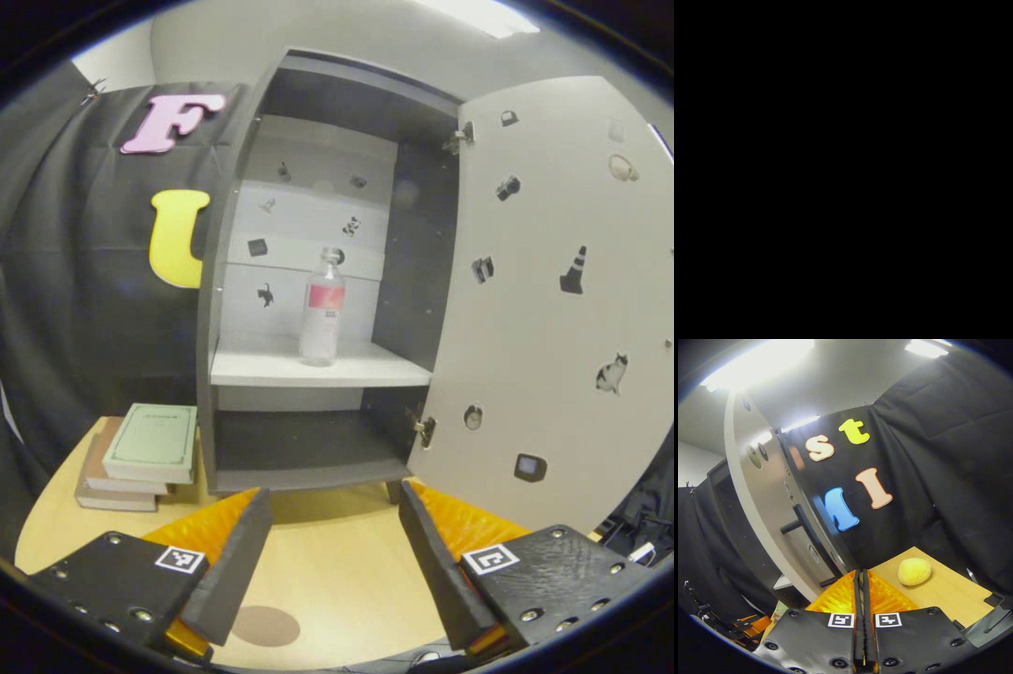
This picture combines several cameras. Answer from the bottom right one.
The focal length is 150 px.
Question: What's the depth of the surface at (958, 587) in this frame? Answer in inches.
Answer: The depth is 16.9 in.

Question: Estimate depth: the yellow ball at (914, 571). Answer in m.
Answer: 0.564 m.

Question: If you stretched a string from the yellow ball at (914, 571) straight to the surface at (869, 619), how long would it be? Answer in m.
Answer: About 0.645 m, straight-line.

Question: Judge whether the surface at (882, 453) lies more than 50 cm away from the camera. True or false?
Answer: True

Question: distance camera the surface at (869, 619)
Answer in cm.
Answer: 5.8 cm from the camera.

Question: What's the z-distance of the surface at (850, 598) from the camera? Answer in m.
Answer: The depth is 0.084 m.

